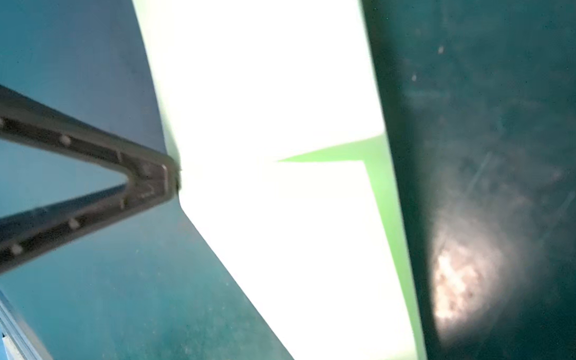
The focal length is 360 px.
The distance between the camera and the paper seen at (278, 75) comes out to 9.0 cm.
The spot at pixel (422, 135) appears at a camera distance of 6.9 cm.
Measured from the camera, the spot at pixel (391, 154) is 7.4 cm away.
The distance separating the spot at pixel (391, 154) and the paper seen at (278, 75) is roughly 3.4 cm.
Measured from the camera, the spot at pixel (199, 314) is 14.9 cm away.
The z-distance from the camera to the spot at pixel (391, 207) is 7.4 cm.
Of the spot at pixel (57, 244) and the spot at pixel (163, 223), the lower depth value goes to the spot at pixel (57, 244).
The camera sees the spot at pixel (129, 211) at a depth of 13.3 cm.
